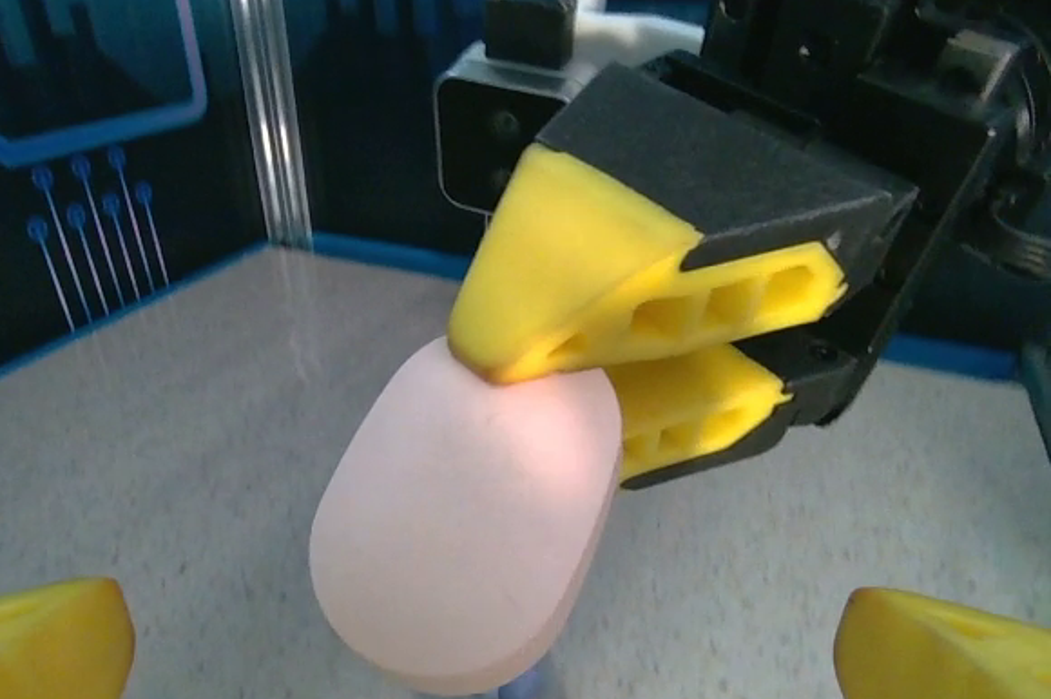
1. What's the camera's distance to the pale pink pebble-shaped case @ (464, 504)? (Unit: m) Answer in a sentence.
The depth of the pale pink pebble-shaped case @ (464, 504) is 0.101 m.
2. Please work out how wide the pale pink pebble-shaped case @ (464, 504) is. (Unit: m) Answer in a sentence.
To grasp the pale pink pebble-shaped case @ (464, 504), the gripper must open about 0.040 m.
